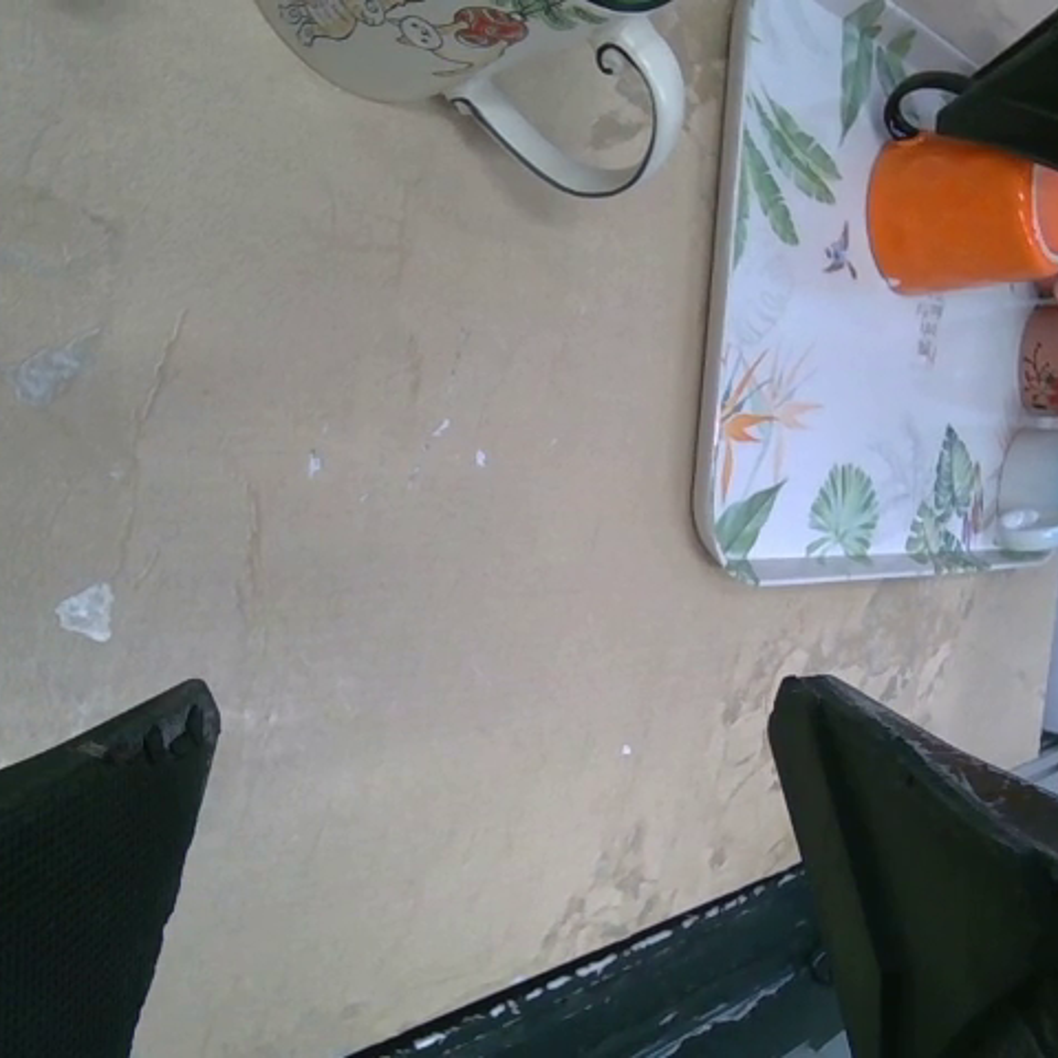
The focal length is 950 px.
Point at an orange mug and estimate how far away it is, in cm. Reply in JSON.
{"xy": [973, 210], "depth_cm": 48.5}
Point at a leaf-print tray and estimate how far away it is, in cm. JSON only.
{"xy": [862, 402], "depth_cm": 53.9}
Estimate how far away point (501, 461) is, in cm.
37.7
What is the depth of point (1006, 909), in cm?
8.5
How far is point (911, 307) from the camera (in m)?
0.564
